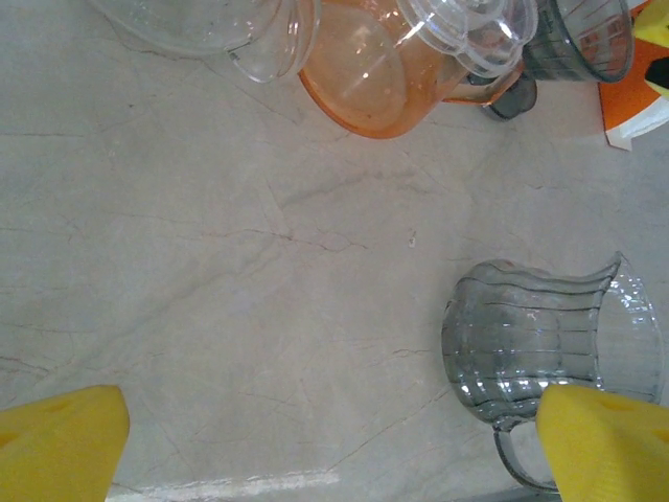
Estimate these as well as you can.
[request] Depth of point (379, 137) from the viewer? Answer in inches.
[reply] Maybe 10.2 in.
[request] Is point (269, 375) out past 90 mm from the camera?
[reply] Yes.
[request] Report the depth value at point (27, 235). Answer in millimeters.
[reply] That's 163 mm.
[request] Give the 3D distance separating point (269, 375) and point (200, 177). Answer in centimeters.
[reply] Roughly 10.5 cm in a straight line.
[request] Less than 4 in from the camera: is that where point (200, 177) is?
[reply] No.
